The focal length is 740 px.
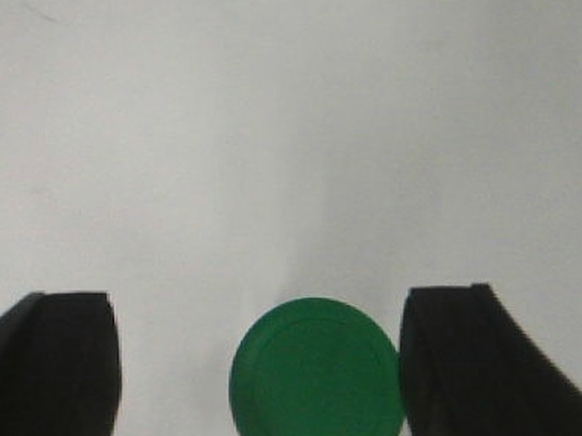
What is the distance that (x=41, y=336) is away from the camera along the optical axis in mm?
100

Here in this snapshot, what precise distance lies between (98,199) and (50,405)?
182 mm

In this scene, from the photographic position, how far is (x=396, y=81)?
0.279 meters

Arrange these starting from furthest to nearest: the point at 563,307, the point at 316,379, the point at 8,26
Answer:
the point at 8,26 → the point at 563,307 → the point at 316,379

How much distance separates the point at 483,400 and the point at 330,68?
0.207 metres

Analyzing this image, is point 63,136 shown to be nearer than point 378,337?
No

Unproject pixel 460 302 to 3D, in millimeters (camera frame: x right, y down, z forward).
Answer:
(24, 12, 109)

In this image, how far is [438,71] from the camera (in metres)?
0.280

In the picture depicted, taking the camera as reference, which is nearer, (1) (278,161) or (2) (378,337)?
(2) (378,337)

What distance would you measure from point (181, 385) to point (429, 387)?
163 mm

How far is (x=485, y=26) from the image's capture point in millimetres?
286

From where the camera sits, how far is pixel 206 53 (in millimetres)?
280

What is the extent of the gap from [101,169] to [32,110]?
1.43 inches

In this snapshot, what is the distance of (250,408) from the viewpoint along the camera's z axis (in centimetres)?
16.5

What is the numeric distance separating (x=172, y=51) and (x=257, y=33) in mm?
34

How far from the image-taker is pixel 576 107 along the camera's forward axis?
0.277 meters

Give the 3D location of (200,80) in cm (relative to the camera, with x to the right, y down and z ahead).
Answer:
(-3.4, -5.2, 27.7)

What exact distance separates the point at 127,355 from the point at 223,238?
5.0 cm

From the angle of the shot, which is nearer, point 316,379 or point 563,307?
point 316,379

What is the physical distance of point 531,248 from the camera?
0.262 metres

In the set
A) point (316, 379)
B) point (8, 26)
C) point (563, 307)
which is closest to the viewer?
point (316, 379)

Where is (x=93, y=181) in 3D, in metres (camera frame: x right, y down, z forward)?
(-0.071, -0.013, 0.265)

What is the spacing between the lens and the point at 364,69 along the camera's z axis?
280 millimetres
